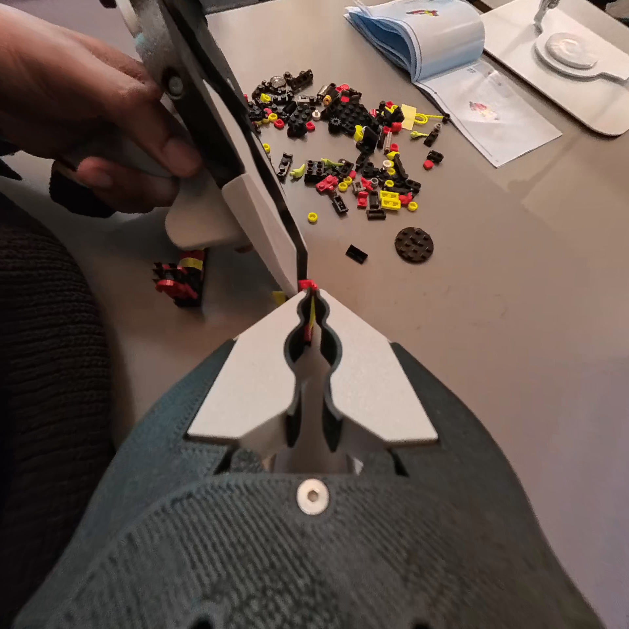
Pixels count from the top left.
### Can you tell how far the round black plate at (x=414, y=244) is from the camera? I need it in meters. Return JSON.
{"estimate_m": 0.217}

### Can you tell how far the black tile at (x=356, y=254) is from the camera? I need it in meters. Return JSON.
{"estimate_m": 0.209}

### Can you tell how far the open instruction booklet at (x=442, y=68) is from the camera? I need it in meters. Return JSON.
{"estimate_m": 0.291}

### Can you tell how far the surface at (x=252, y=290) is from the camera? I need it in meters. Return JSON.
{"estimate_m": 0.193}

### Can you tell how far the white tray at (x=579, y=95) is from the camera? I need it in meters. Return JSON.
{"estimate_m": 0.298}

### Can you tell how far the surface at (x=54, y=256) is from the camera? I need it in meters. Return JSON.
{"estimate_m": 0.154}

